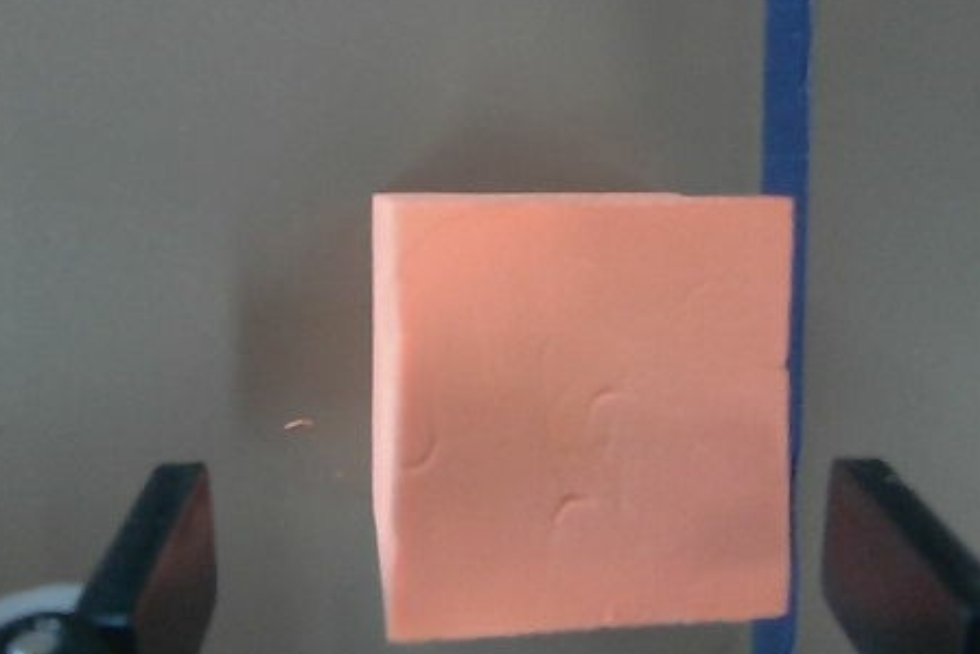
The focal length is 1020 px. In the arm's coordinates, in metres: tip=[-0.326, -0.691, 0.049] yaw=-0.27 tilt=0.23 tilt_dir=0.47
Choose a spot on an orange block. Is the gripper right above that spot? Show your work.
Orange block: pixel (582, 414)
Where the gripper would land: (515, 494)
Offset right in the image ~ 0.006 m
Offset up in the image ~ 0.015 m
Image right, in the arm's axes = (cos(yaw), sin(yaw)) = (cos(-0.27), sin(-0.27)) = (0.964, -0.267)
Image up, in the arm's axes = (-sin(yaw), cos(yaw)) = (0.267, 0.964)
Move = offset right * image right + offset up * image up = 0.006 * (0.964, -0.267) + 0.015 * (0.267, 0.964) = (0.010, 0.013) m
Target = tip + move = (-0.326, -0.691) + (0.010, 0.013) = (-0.316, -0.678) m
Distance to move = sqrt(0.010**2 + 0.013**2) = 0.016 m
Lined up (within 0.02 m)? 0.016 < 0.02, so yes
